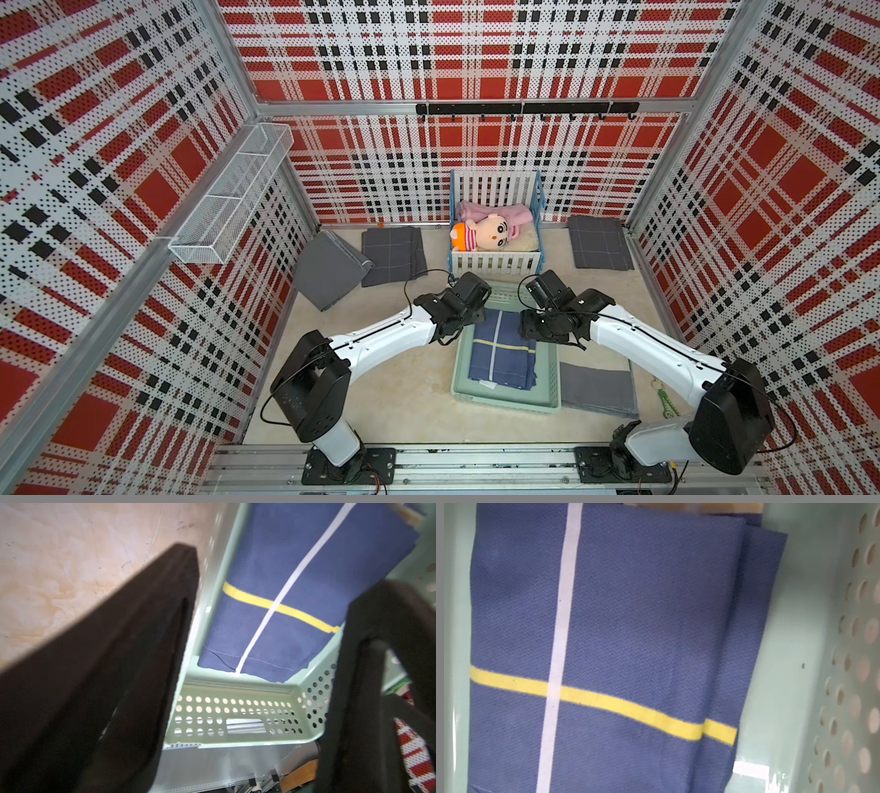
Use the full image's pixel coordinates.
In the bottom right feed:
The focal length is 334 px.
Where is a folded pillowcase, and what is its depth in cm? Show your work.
Position in the image: (608, 677)
Edges: (469, 676), (741, 714)
Apparent size = √((741 - 469)² + (714 - 676)²) = 275 px
Real size ≈ 16.4 cm
Depth = focal length × real size / apparent size = 334 × 16.4 / 275 = 19.9 cm
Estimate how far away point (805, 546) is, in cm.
17.4
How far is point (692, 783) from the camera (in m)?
0.190
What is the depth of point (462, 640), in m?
0.220
